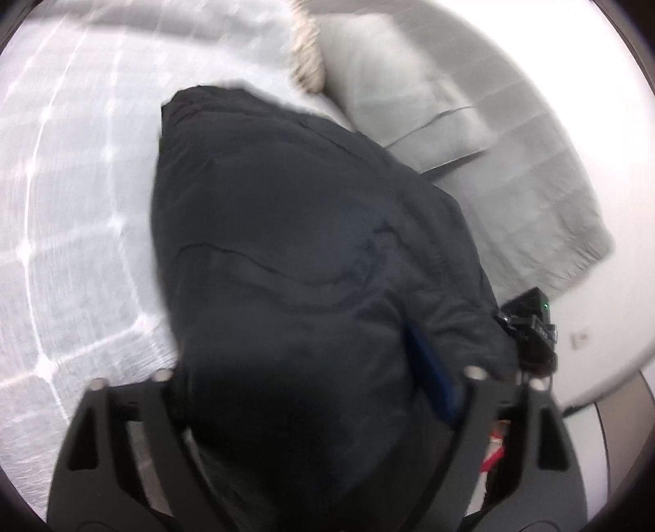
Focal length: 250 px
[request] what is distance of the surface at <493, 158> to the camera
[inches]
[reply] 21.5 in.
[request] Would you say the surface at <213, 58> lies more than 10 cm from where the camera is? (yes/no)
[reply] Yes.
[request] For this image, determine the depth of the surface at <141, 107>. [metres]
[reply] 0.168 m.
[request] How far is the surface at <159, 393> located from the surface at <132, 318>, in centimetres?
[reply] 6.4 cm.
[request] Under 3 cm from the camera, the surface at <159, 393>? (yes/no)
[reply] No.
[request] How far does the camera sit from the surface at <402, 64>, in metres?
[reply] 0.496 m.
